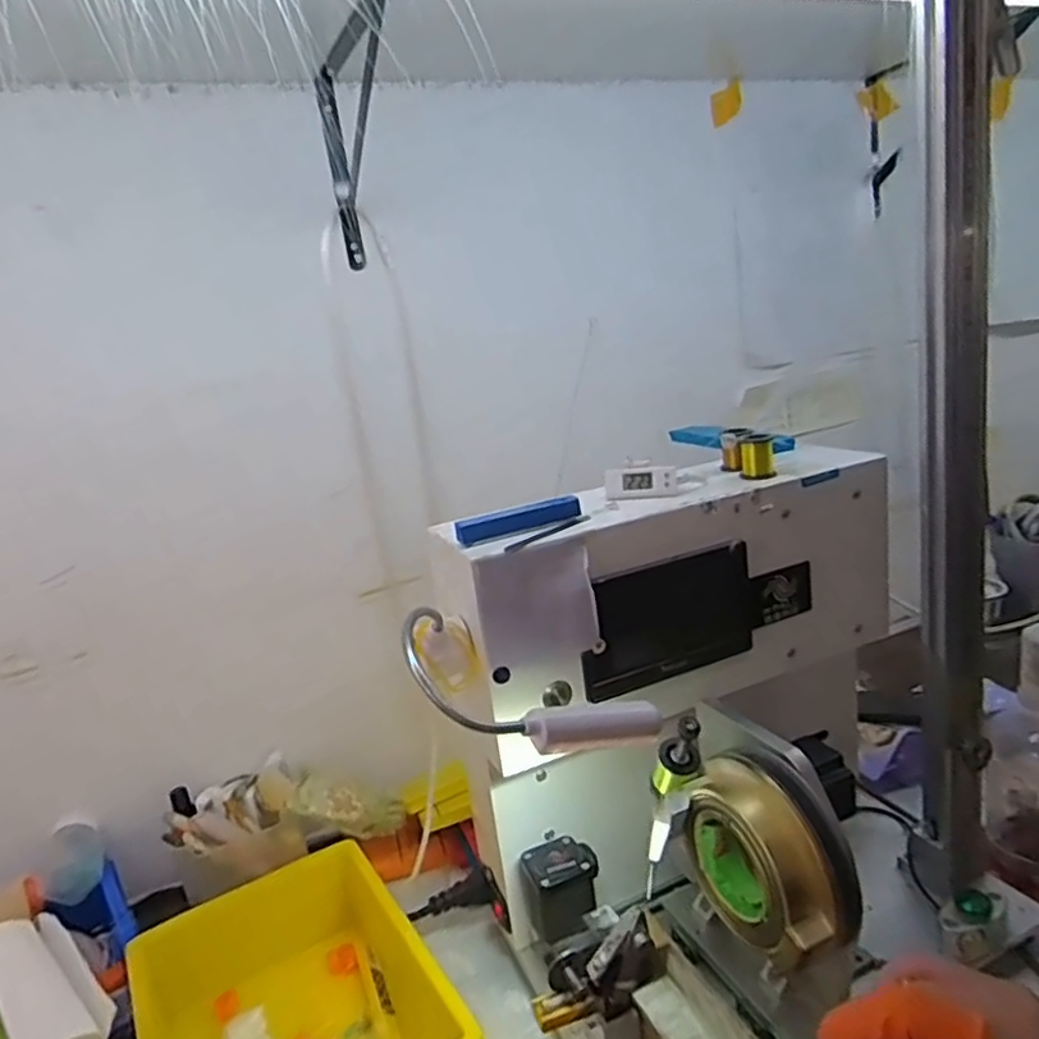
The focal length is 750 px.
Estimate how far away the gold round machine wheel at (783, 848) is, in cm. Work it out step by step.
Endpoints: (713, 756), (819, 949)
True size: about 13.0 cm
Apparent size = sqrt((819 - 713)^2 + (949 - 756)^2) = 220 px
Distance from the camera = focal length * true size / apparent size = 750 * 13.0 / 220 = 44.3 cm
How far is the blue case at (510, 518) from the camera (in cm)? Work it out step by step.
Endpoints: (455, 536), (580, 505)
True size: about 8.6 cm
Apparent size = sqrt((580 - 455)^2 + (536 - 505)^2) = 129 px
Distance from the camera = focal length * true size / apparent size = 750 * 8.6 / 129 = 50.0 cm
